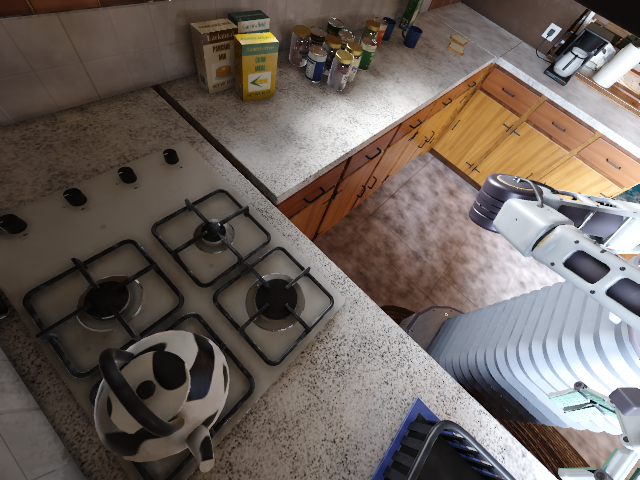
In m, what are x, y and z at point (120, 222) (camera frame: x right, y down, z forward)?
(-0.482, -0.042, 0.629)

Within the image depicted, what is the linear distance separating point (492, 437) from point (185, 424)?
0.662 metres

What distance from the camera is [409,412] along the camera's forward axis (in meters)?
0.579

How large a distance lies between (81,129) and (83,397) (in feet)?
2.286

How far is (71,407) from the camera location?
0.459 m

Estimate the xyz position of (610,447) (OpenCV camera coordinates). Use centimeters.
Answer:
(178.2, 127.3, 159.9)

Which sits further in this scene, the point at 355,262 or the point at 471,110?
the point at 471,110

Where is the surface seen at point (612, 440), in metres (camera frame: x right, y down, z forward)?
(1.822, 1.249, 1.624)

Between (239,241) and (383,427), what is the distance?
1.774 ft

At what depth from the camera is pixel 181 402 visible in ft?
1.163

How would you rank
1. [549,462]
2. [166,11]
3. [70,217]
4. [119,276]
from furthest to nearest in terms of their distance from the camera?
[549,462] > [166,11] > [70,217] > [119,276]

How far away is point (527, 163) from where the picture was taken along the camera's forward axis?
2.038m

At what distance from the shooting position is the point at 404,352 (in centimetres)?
64.8

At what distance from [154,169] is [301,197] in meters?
0.451

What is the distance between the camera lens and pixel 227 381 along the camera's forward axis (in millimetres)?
464

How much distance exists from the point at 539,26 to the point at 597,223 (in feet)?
8.051

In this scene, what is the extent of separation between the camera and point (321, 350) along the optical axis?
60.4 cm

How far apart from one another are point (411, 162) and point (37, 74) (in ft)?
7.951

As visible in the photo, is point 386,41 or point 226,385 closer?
point 226,385

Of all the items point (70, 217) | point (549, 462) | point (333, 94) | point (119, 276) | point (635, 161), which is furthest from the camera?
point (635, 161)

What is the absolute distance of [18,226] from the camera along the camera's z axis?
0.557m

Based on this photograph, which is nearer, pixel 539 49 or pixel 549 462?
pixel 549 462

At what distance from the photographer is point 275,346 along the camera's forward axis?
0.579m
